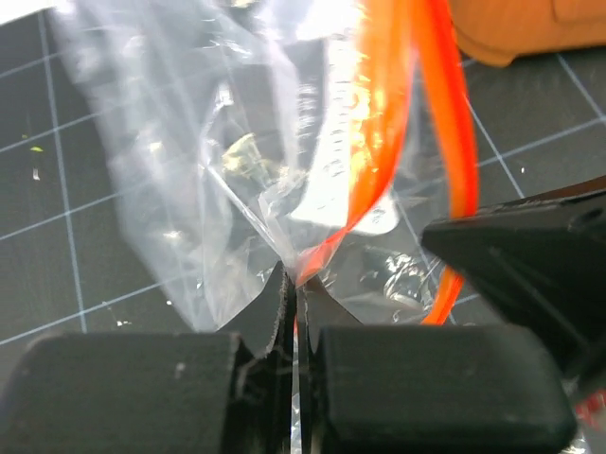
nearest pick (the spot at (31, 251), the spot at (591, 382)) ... the spot at (591, 382)
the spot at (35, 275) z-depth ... 0.366 meters
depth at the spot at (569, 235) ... 0.107 meters
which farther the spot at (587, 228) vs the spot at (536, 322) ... the spot at (536, 322)
